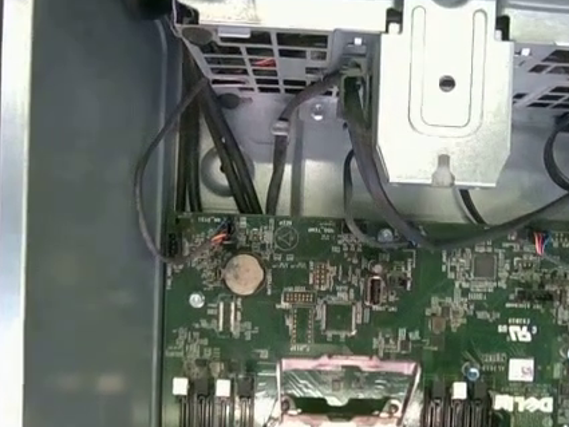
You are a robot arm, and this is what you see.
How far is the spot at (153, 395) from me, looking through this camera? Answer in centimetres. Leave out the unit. 26.4
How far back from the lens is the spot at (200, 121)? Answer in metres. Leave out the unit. 0.294
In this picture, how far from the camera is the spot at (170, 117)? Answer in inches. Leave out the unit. 10.0
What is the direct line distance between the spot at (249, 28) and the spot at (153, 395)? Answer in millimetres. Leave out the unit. 178
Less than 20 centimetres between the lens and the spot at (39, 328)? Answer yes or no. Yes.
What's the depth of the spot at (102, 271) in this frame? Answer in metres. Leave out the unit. 0.197
